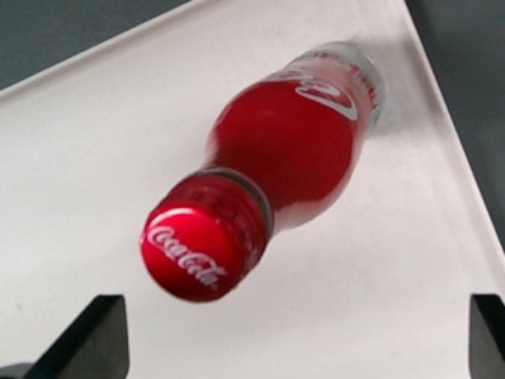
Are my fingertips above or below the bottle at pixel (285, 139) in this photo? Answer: below
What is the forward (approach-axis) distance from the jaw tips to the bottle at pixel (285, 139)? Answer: about 3 cm
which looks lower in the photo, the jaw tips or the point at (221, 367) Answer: the point at (221, 367)
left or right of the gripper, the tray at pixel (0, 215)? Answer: left
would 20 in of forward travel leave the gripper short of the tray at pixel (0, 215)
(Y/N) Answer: N
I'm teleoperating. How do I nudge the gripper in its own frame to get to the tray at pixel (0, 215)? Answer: left: 19 cm, down: 4 cm and forward: 20 cm
